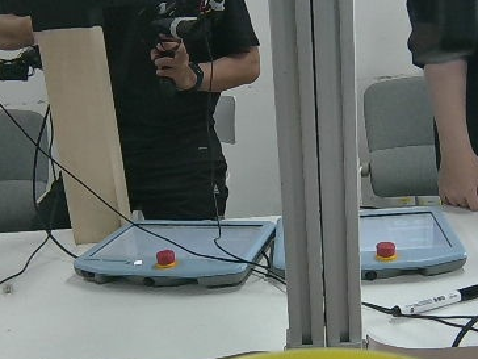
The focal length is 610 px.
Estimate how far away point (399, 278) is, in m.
0.921
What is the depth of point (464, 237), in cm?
106.5
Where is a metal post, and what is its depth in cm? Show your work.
Location: (310, 108)
Edge pixels: (276, 117), (355, 113)
Apparent size = √((355 - 276)² + (117 - 113)²) = 79 px
True size ≈ 6.0 cm
Distance from the camera = focal length · true size / apparent size = 610 · 6.0 / 79 = 46.3 cm
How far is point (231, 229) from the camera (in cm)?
109.8
